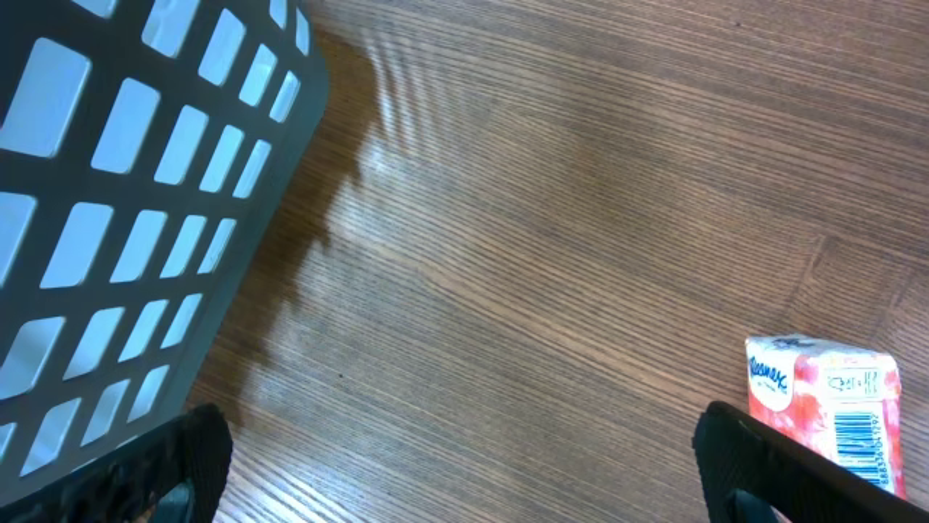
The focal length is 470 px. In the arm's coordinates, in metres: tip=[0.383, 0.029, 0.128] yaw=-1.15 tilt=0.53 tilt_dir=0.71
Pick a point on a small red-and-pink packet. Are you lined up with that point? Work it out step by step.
Small red-and-pink packet: at (823, 384)
Where the gripper would land: (511, 346)
Gap right in the picture ≈ 0.113 m
Gap up in the picture ≈ -0.005 m
Picture right, in the arm's axes = (cos(yaw), sin(yaw)) = (cos(-1.15), sin(-1.15)) = (0.408, -0.913)
Picture up, in the arm's axes = (-sin(yaw), cos(yaw)) = (0.913, 0.408)
Move = gap right * picture right + gap up * picture up = 0.113 * (0.408, -0.913) + (-0.005) * (0.913, 0.408) = (0.042, -0.105) m
Target = tip + move = (0.383, 0.029) + (0.042, -0.105) = (0.425, -0.076) m
Length of the move = sqrt(0.042^2 + (-0.105)^2) = 0.113 m
Lined up (within 0.02 m)? 0.113 >= 0.02, so no
